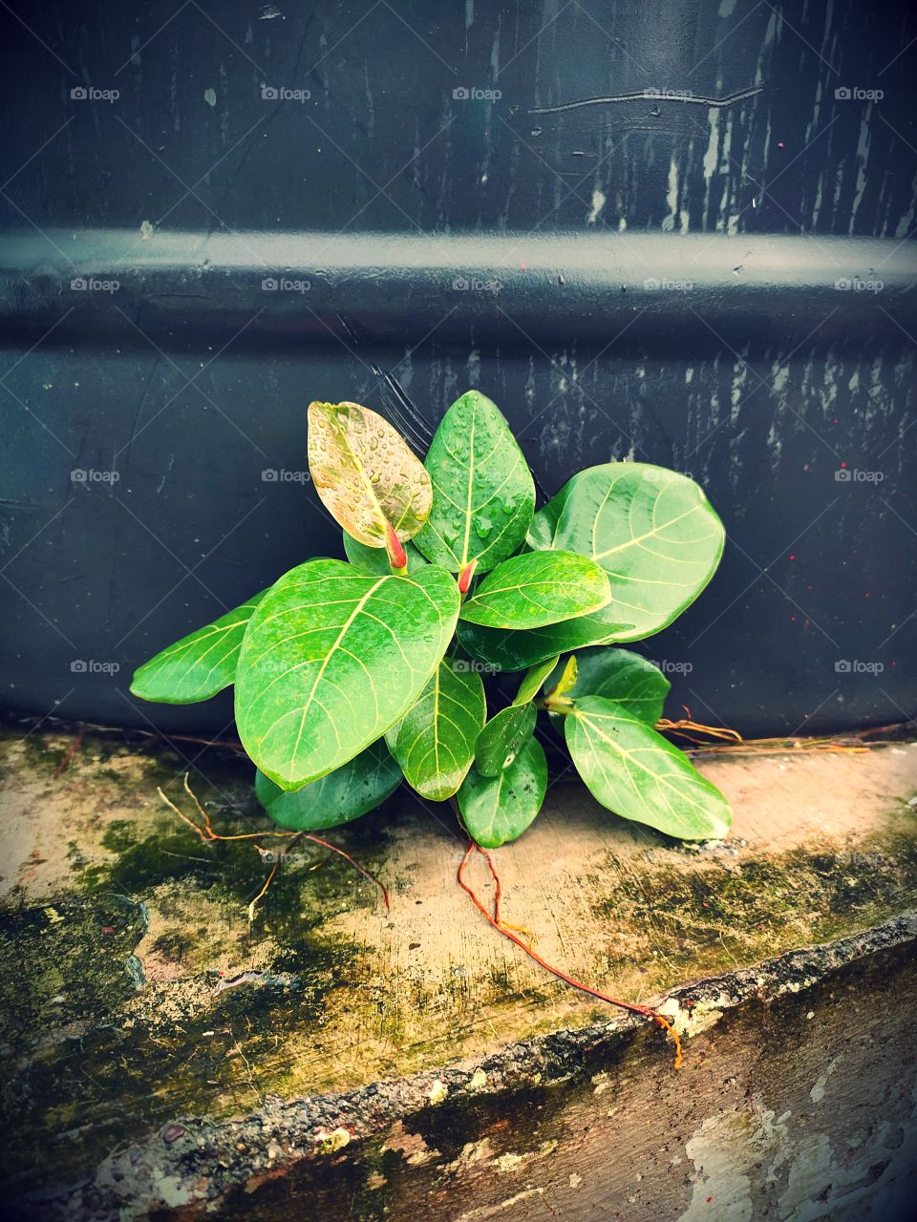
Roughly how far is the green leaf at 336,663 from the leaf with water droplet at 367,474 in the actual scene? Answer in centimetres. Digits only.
10.8

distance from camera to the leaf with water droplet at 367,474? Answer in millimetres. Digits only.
442

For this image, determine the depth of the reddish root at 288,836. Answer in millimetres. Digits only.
485

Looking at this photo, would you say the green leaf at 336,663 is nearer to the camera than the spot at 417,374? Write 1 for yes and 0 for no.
1

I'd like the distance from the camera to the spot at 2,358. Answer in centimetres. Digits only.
53.1

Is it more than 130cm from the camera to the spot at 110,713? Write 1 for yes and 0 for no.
0

